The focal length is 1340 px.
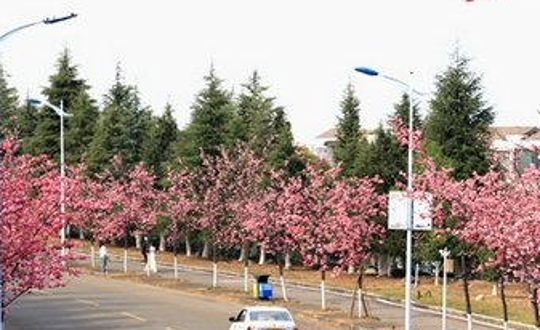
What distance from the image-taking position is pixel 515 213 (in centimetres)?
3777

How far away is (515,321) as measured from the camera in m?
52.2

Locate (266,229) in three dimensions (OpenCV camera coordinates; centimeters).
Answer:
(-16, 322, 6628)

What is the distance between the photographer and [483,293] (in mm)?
66895

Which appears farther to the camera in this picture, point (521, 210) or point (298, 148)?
point (298, 148)

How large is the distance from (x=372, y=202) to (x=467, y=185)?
13973 millimetres

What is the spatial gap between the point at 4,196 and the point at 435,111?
1993 inches

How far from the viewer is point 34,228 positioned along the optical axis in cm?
3644

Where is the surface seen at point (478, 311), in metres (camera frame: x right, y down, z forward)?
(8.89, 6.26, 57.21)

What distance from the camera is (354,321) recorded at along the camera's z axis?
166ft

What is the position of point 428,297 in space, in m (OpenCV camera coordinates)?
(7.73, 6.45, 65.30)

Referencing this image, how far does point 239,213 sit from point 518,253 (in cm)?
4016

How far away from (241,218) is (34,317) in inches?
808

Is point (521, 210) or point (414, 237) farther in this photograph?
point (414, 237)

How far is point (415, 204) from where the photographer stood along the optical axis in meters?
44.6

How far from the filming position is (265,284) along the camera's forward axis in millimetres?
59961

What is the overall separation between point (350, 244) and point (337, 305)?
5.09 meters

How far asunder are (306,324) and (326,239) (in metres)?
8.34

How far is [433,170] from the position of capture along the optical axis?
4545 cm

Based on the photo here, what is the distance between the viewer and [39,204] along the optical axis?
39.8 m
